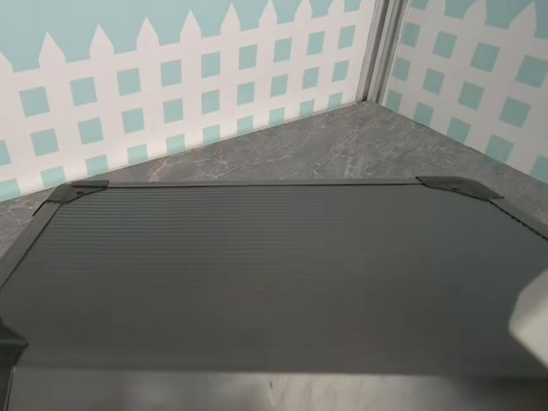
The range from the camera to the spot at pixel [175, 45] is 52.5 cm.
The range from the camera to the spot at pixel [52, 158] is 48.1 cm.
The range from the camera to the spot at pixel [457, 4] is 64.9 cm.
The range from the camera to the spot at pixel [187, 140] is 60.3 cm.
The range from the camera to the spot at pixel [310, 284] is 19.9 cm.
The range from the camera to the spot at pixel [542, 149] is 61.9 cm.
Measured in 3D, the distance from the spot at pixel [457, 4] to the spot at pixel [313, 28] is 19.0 cm.
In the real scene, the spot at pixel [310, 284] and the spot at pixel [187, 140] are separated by 44.8 cm, point to point.
